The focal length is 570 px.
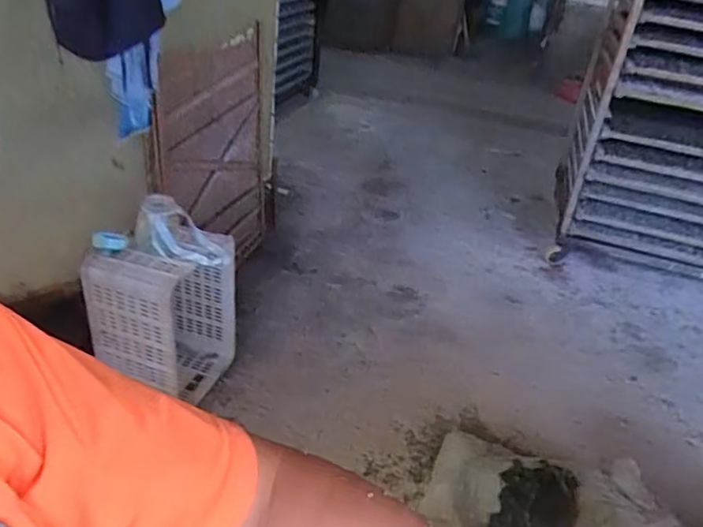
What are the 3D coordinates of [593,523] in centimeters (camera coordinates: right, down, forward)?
(58.9, 63.2, 138.3)

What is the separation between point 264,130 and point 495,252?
53.54 inches

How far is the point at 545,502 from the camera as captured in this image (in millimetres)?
1291

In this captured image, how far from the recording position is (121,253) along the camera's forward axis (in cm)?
148.9

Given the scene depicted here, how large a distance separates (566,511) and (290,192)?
1.964m

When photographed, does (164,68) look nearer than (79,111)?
No

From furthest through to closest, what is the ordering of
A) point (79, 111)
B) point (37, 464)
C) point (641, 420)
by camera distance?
point (641, 420) > point (79, 111) > point (37, 464)

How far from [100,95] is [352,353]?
4.001ft

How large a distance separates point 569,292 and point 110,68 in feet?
7.413

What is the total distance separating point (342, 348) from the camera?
2113mm

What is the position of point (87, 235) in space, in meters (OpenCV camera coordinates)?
(-0.672, -0.071, 1.449)

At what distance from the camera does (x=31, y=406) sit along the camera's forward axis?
0.225m

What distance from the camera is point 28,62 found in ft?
3.870

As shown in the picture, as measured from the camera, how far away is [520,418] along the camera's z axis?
1.935 metres

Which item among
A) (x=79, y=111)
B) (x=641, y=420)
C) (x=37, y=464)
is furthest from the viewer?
(x=641, y=420)

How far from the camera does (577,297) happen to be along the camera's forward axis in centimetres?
275.1

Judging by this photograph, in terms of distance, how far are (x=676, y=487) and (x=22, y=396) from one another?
2126 millimetres

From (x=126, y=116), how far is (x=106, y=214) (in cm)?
27.4

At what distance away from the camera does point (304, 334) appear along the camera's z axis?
7.002 feet

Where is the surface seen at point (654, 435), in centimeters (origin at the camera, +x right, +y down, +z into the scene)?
(106.4, 60.2, 199.6)

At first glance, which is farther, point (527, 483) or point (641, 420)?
point (641, 420)

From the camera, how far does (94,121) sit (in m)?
1.332

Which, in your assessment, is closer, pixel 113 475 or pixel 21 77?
pixel 113 475
